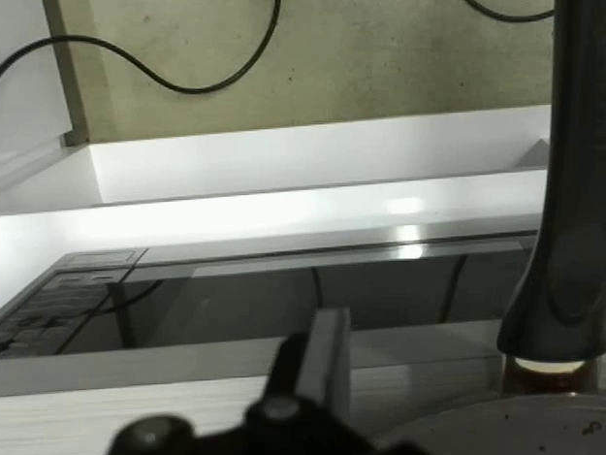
From where the picture was taken, the spot at x=502, y=63 is about one thousand one hundred forty-six millimetres away.
In this image, the depth of the spot at x=123, y=27 is roughly one thousand two hundred eighteen millimetres.
Looking through the camera, the spot at x=115, y=135 is about one thousand two hundred seventy-eight millimetres away.
From the lens, the spot at x=550, y=251 is about two hundred forty-three millimetres away.
The z-distance from the camera to the spot at x=203, y=297 is six hundred twenty-two millimetres.
The spot at x=366, y=298 is at a depth of five hundred seventy-two millimetres.
